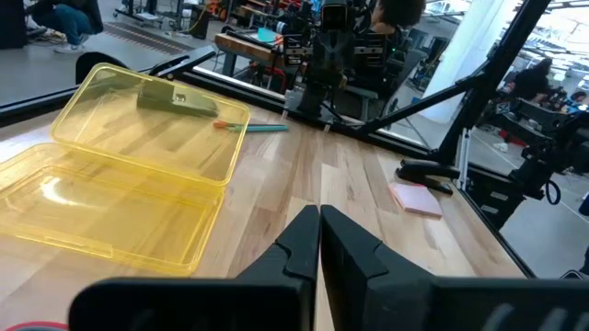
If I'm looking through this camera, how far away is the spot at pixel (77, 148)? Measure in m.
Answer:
0.342 meters
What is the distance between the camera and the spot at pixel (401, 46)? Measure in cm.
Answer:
55.6 centimeters
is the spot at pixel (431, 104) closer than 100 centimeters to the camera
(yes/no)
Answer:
yes
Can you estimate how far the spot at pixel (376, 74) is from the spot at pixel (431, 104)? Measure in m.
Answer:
0.220 meters
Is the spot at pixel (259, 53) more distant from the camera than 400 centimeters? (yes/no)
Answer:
no
